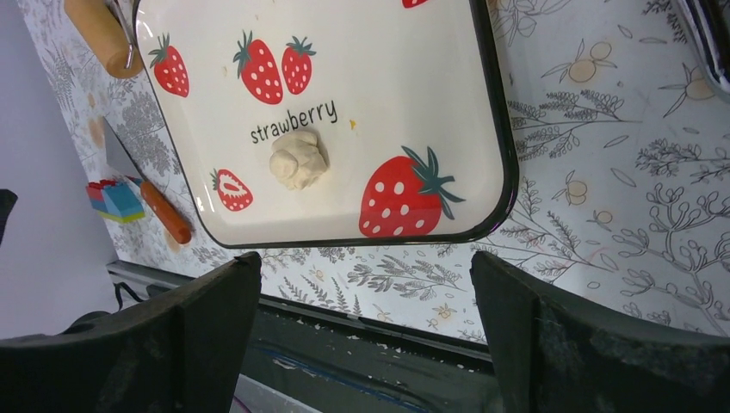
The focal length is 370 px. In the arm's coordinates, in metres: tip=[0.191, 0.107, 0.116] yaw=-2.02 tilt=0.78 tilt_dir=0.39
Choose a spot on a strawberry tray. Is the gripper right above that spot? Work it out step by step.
Strawberry tray: pixel (371, 73)
Where the gripper would land: (473, 185)
Error right in the image ≈ -0.077 m
Error up in the image ≈ 0.064 m
Image right, in the arm's axes = (cos(yaw), sin(yaw)) = (cos(-2.02), sin(-2.02)) = (-0.434, -0.901)
Image up, in the arm's axes = (-sin(yaw), cos(yaw)) = (0.901, -0.434)
Move = error right × image right + error up × image up = -0.077 × (-0.434, -0.901) + 0.064 × (0.901, -0.434) = (0.091, 0.042) m
Goal = tip + move = (0.191, 0.107) + (0.091, 0.042) = (0.282, 0.149) m
Distance to move = √(0.091² + 0.042²) = 0.100 m
Lined up (within 0.02 m)? 0.100 ≥ 0.02, so no
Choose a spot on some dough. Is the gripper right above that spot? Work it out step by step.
Dough: pixel (297, 165)
Where the gripper would land: (473, 185)
Error right in the image ≈ -0.127 m
Error up in the image ≈ -0.001 m
Image right, in the arm's axes = (cos(yaw), sin(yaw)) = (cos(-2.02), sin(-2.02)) = (-0.434, -0.901)
Image up, in the arm's axes = (-sin(yaw), cos(yaw)) = (0.901, -0.434)
Move = error right × image right + error up × image up = -0.127 × (-0.434, -0.901) + (-0.001) × (0.901, -0.434) = (0.054, 0.115) m
Goal = tip + move = (0.191, 0.107) + (0.054, 0.115) = (0.245, 0.222) m
Distance to move = √(0.054² + 0.115²) = 0.127 m
Lined up (within 0.02 m)? 0.127 ≥ 0.02, so no
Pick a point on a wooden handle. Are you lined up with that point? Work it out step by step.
Wooden handle: pixel (173, 221)
Where the gripper would land: (473, 185)
Error right in the image ≈ -0.380 m
Error up in the image ≈ -0.115 m
Image right, in the arm's axes = (cos(yaw), sin(yaw)) = (cos(-2.02), sin(-2.02)) = (-0.434, -0.901)
Image up, in the arm's axes = (-sin(yaw), cos(yaw)) = (0.901, -0.434)
Move = error right × image right + error up × image up = -0.380 × (-0.434, -0.901) + (-0.115) × (0.901, -0.434) = (0.061, 0.392) m
Goal = tip + move = (0.191, 0.107) + (0.061, 0.392) = (0.252, 0.499) m
Distance to move = √(0.061² + 0.392²) = 0.397 m
Lined up (within 0.02 m)? 0.397 ≥ 0.02, so no
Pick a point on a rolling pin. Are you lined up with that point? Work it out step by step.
Rolling pin: pixel (105, 33)
Where the gripper would land: (473, 185)
Error right in the image ≈ -0.403 m
Error up in the image ≈ 0.102 m
Image right, in the arm's axes = (cos(yaw), sin(yaw)) = (cos(-2.02), sin(-2.02)) = (-0.434, -0.901)
Image up, in the arm's axes = (-sin(yaw), cos(yaw)) = (0.901, -0.434)
Move = error right × image right + error up × image up = -0.403 × (-0.434, -0.901) + 0.102 × (0.901, -0.434) = (0.267, 0.319) m
Goal = tip + move = (0.191, 0.107) + (0.267, 0.319) = (0.458, 0.426) m
Distance to move = √(0.267² + 0.319²) = 0.416 m
Lined up (within 0.02 m)? 0.416 ≥ 0.02, so no
